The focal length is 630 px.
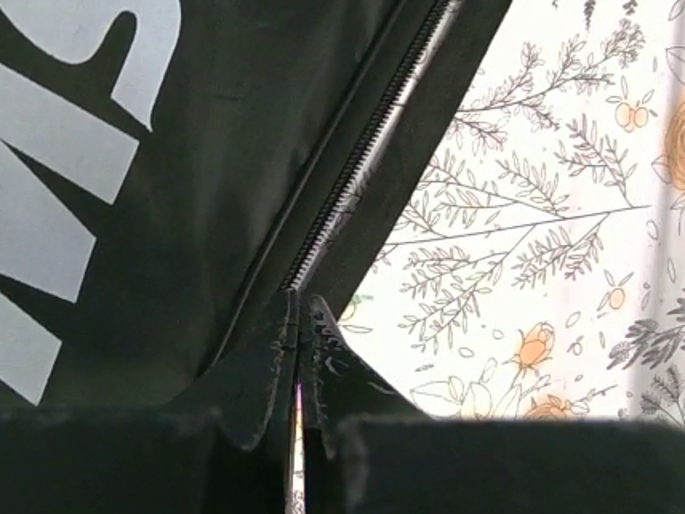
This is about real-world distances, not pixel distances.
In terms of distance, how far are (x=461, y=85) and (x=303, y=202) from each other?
74mm

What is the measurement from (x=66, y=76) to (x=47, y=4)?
0.016 meters

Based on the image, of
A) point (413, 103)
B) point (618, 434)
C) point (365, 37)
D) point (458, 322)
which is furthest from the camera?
point (458, 322)

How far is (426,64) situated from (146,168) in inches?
3.93

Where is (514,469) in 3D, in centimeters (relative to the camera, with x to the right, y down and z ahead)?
(0.9, 1.1, 3.3)

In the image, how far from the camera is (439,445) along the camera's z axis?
1.32 inches

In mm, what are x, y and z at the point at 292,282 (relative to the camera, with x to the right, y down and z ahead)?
(-16, 8, 192)

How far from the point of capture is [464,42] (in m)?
0.208

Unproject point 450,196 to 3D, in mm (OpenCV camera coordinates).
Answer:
(37, -21, 219)

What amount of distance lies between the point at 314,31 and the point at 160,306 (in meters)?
0.085

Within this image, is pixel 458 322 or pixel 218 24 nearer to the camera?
pixel 218 24

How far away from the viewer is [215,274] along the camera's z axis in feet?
0.546

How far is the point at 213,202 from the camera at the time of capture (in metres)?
0.163

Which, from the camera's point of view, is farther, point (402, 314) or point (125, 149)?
point (402, 314)

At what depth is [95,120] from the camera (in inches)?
5.67

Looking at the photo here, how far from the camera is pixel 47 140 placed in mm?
139

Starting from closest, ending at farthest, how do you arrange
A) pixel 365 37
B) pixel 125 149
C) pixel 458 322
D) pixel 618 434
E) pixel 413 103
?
pixel 618 434 → pixel 125 149 → pixel 365 37 → pixel 413 103 → pixel 458 322

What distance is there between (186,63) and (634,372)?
0.781 ft

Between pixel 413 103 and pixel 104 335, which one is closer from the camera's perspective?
pixel 104 335

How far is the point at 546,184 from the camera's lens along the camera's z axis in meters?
0.240

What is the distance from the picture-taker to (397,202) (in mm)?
208

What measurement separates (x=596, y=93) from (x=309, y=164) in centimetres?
13.0

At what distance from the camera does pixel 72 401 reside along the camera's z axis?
15.0 centimetres
